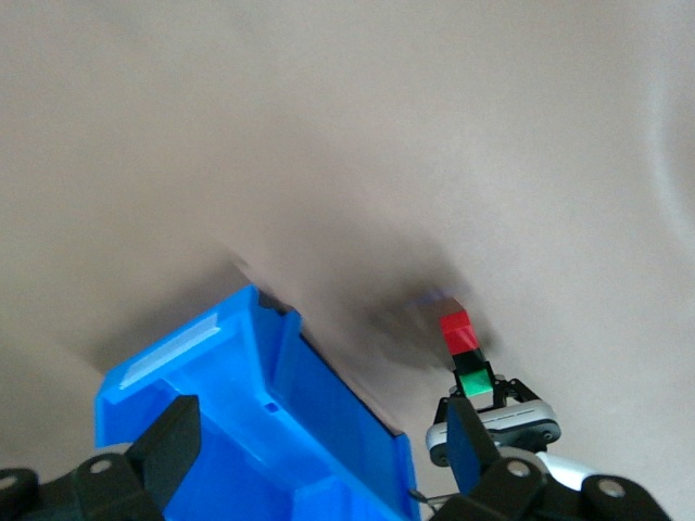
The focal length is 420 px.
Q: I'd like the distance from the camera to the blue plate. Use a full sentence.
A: I can't spot any blue plate.
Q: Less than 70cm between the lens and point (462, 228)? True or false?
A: True.
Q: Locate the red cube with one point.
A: (457, 330)
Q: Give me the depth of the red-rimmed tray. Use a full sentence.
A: I'd need a view that shows the red-rimmed tray, and this one doesn't.
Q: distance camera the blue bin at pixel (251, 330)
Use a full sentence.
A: The distance from the camera to the blue bin at pixel (251, 330) is 39.9cm.
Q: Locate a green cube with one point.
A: (475, 381)
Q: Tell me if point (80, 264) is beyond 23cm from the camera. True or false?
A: True.
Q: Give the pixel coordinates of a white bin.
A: There isn't a white bin in this view.
